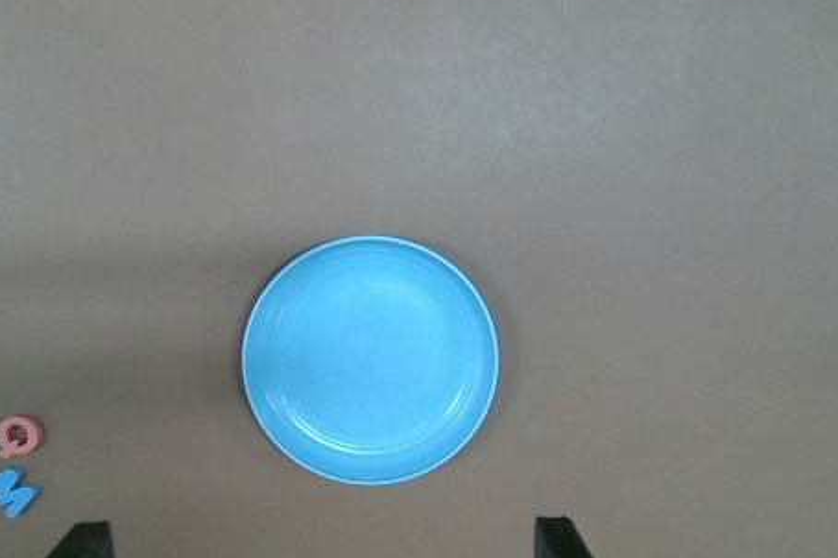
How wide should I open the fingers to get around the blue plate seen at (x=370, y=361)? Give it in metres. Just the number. 0.200
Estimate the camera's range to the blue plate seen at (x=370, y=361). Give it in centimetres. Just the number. 57.1
